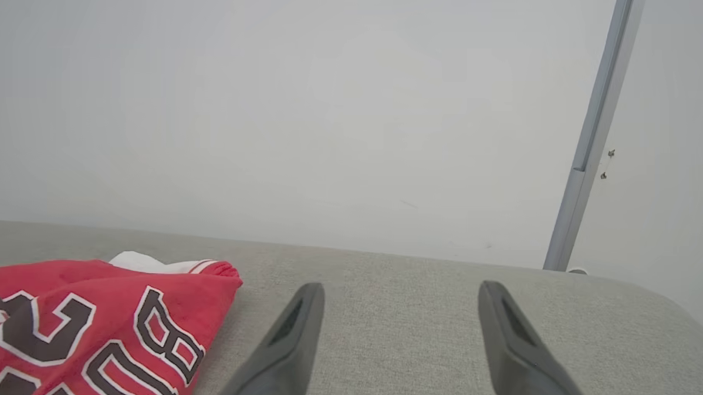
> Camera distance of the surface at (212, 327)? Measure in cm.
28 centimetres
> Camera distance of the surface at (126, 109)? Measure in cm.
63 centimetres
> Camera distance of the surface at (130, 30)? Measure in cm.
59 centimetres
> Camera distance of the surface at (96, 83)? Measure in cm.
63 centimetres
> Camera distance of the surface at (25, 96)? Measure in cm.
65 centimetres
> Camera distance of the surface at (504, 339)? Measure in cm.
8 centimetres
> How distant is the surface at (25, 96) from the surface at (542, 302)? Measure in cm.
81 centimetres
> If you measured straight from the surface at (504, 339) to the surface at (212, 327) with a ruler, what would you get? Measure in cm.
25 centimetres
